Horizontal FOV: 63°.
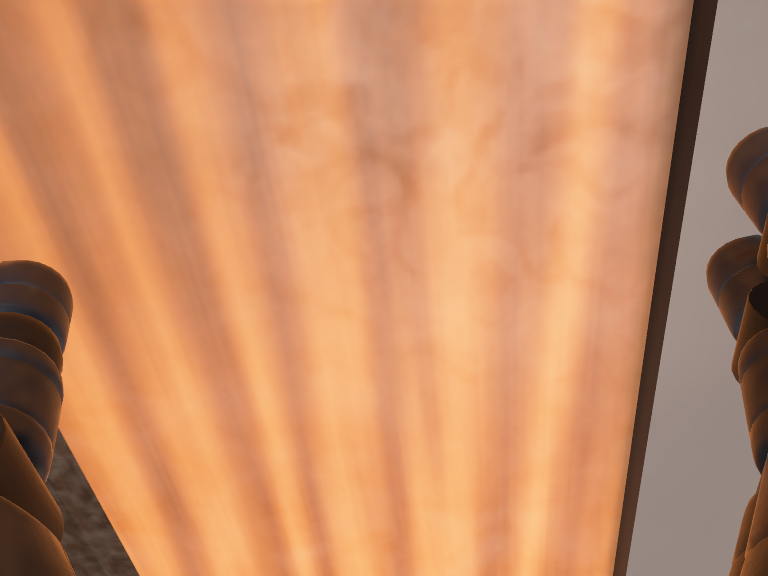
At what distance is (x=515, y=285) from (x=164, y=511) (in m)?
0.250

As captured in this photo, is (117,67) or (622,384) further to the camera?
(622,384)

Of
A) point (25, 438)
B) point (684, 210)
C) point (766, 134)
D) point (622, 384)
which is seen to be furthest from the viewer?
point (622, 384)

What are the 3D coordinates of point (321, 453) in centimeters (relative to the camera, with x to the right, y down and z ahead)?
(-3.5, 9.2, 34.7)

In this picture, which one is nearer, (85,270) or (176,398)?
(85,270)

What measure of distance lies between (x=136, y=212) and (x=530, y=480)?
10.11 inches

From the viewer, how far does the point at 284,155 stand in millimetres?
254

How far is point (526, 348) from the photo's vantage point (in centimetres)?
30.8

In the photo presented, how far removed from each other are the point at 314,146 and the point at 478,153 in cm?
6.7

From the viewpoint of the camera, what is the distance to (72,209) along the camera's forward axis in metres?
0.266

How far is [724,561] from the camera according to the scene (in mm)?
373

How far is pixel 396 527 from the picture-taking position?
382mm

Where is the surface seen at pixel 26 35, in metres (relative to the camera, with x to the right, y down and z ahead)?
(-0.131, -0.093, 0.228)

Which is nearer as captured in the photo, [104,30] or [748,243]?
[748,243]

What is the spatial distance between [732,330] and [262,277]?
0.682ft

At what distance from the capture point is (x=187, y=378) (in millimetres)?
317

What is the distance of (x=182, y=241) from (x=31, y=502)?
20.2cm

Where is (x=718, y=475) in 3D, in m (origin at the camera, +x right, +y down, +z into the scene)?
(0.179, 0.100, 0.332)

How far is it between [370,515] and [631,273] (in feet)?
0.687

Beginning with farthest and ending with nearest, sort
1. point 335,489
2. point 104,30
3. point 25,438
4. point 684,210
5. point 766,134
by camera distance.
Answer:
1. point 335,489
2. point 684,210
3. point 104,30
4. point 766,134
5. point 25,438

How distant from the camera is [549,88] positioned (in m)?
0.240

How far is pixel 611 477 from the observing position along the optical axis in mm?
359

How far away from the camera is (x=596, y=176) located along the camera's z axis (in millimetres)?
259
